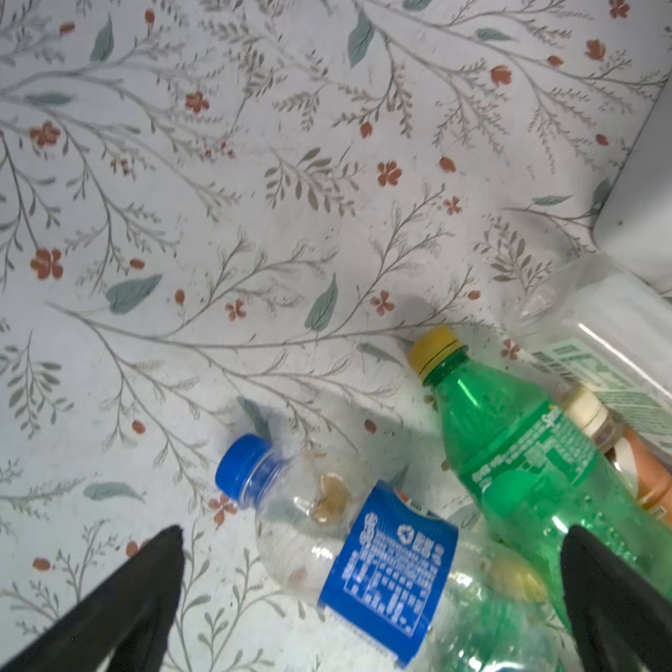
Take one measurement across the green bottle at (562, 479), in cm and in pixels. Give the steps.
Physical span ~ 5.6 cm
Edge pixels: (500, 537), (597, 449)
Span in the image = sqrt((597 - 500)**2 + (537 - 449)**2) = 131 px
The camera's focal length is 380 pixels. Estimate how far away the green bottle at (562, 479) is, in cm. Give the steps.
Distance = focal length * physical span / span in the image = 380 * 5.6 / 131 = 16.2 cm
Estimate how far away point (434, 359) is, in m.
0.20
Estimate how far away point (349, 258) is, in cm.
23.4
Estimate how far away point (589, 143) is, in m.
0.26
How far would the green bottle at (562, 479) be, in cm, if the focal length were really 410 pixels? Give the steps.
Distance = focal length * physical span / span in the image = 410 * 5.6 / 131 = 17.5 cm
